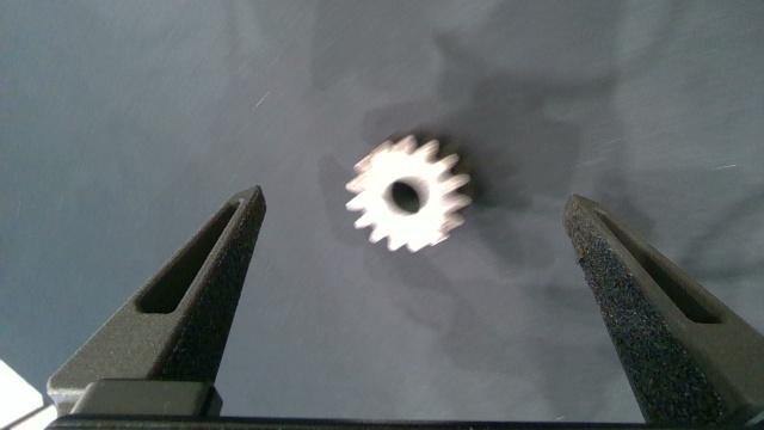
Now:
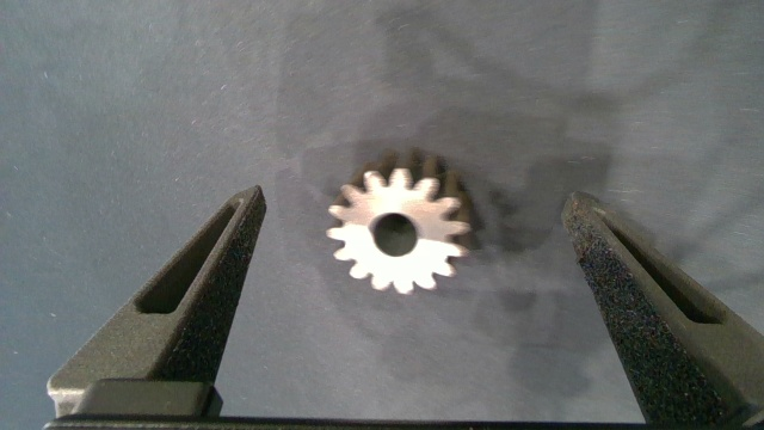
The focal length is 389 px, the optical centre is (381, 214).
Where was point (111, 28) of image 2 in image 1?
[182, 64]
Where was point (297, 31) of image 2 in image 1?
[318, 45]
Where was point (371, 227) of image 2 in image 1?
[385, 195]
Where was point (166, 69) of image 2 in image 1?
[222, 90]
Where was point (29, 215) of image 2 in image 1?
[127, 222]
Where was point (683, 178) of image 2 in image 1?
[658, 123]
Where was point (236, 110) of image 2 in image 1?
[277, 114]
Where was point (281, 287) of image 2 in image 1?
[324, 263]
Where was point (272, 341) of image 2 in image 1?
[321, 314]
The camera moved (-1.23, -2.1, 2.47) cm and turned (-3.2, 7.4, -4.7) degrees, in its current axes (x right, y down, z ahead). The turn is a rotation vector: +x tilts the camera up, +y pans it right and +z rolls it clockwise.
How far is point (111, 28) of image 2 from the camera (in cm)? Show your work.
Match in image 1: (182, 64)
Lens distortion: small
Without the rotation = (182, 64) rotated by (3.2, -7.4, 4.7) degrees = (123, 5)
Disparity in y = 5 - 28 = -23 px
Pixels from centre = 5 - 214 = -209 px
Depth = (focal length × move down - pixels from centre × move ahead) / disparity = (389 × (-2.1) - (-209) × 2.47) / (-23) = (-816.9 - (-516.23)) / (-23) = -300.67 / (-23) = 13.1 cm
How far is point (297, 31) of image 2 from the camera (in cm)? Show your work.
Match in image 1: (318, 45)
Lens distortion: small
Without the rotation = (318, 45) rotated by (3.2, -7.4, 4.7) degrees = (279, 6)
Disparity in y = 6 - 31 = -25 px
Pixels from centre = 6 - 214 = -208 px
Depth = (focal length × move down - pixels from centre × move ahead) / disparity = (389 × (-2.1) - (-208) × 2.47) / (-25) = (-816.9 - (-513.76)) / (-25) = -303.14 / (-25) = 12.1 cm
